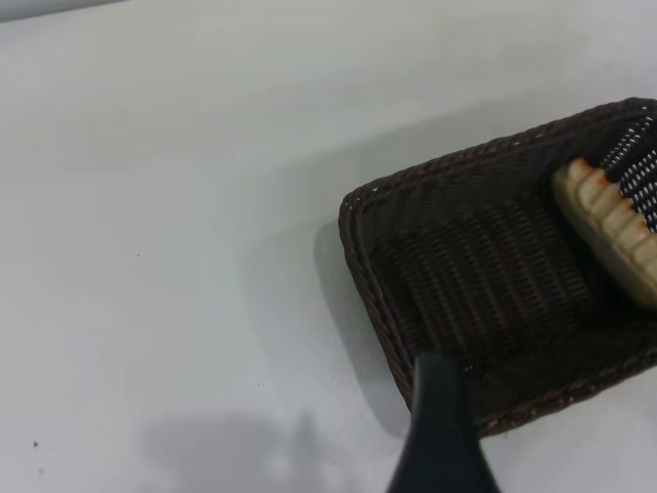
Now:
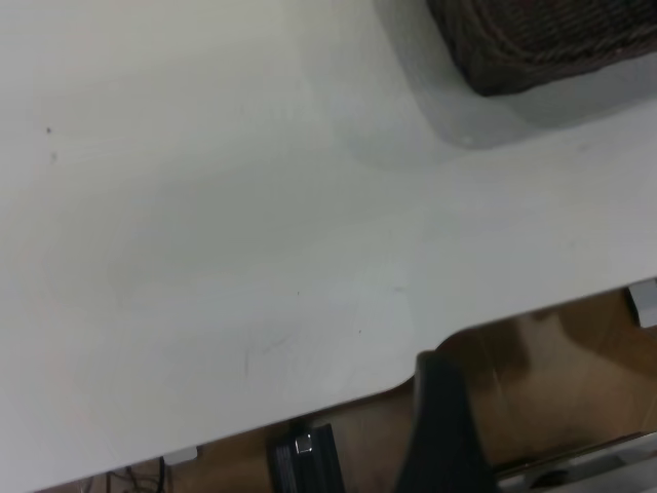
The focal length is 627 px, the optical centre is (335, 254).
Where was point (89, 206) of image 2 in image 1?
out of view
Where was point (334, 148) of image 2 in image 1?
[288, 451]
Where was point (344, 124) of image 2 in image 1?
[298, 426]
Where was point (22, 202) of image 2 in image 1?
out of view
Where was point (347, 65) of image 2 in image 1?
[300, 365]
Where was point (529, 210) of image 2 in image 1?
out of view
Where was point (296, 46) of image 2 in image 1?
[255, 349]
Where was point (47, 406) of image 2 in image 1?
out of view
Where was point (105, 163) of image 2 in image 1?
[81, 480]
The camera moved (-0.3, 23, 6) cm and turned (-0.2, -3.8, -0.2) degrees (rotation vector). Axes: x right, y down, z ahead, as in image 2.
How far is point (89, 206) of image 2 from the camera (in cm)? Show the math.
Match in image 1: out of view, so can't triangulate
Estimated depth: about 42.1 cm
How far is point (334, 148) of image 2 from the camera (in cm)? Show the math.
Match in image 1: (288, 451)
Lens distortion: small
With the camera's turn undone = (288, 451) rotated by (0.2, 3.8, 0.2) degrees = (329, 448)
Parallax in y = 448 - 148 = 300 px
Pixels from centre = 448 - 254 = 194 px
Depth = (focal length * move down - pixels from centre * move ahead) / parallax = (627 * 23 - 194 * 6) / 300 = (14421 - 1164) / 300 = 13257 / 300 = 44.2 cm
